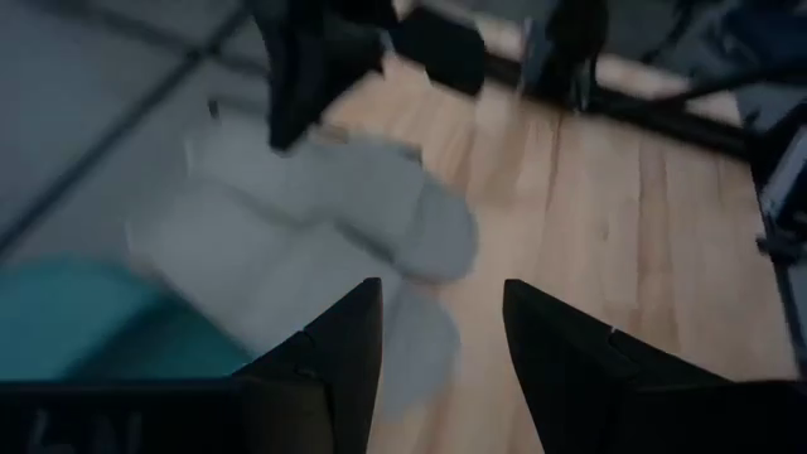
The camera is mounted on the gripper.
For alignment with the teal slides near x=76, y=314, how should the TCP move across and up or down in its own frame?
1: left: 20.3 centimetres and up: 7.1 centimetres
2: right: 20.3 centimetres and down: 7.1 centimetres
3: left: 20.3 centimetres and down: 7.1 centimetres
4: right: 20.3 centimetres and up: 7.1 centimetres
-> 3: left: 20.3 centimetres and down: 7.1 centimetres
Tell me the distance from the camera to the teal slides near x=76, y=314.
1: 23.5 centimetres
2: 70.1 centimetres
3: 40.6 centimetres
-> 1: 23.5 centimetres
